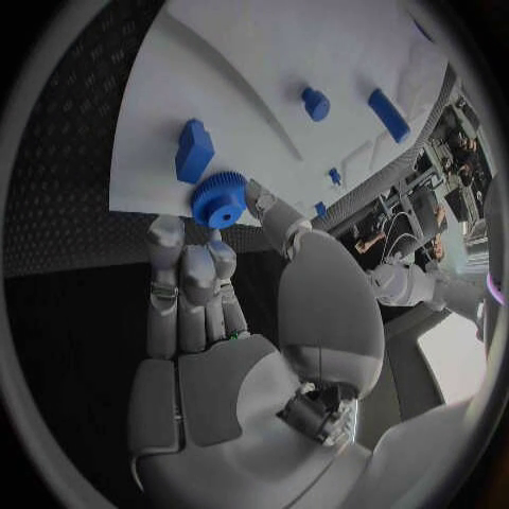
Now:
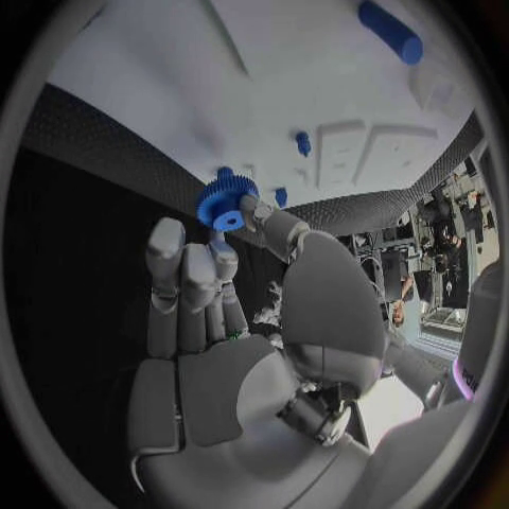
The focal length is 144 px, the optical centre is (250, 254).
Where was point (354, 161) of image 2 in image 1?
[368, 162]
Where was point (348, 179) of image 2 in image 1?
[366, 170]
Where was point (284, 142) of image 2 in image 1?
[321, 179]
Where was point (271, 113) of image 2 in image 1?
[314, 170]
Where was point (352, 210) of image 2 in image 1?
[373, 184]
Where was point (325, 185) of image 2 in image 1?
[350, 185]
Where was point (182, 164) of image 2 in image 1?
[252, 224]
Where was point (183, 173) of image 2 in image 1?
[251, 228]
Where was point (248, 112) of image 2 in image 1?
[299, 177]
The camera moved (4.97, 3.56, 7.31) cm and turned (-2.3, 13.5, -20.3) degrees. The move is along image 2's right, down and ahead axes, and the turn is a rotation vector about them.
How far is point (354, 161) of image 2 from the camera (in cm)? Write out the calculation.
Same point in image 1: (368, 162)
Lens distortion: too large to triangulate
Estimated depth ~ 14.7 cm
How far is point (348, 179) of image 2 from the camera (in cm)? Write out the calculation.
Same point in image 1: (366, 170)
Lens distortion: too large to triangulate
Estimated depth ~ 18.8 cm
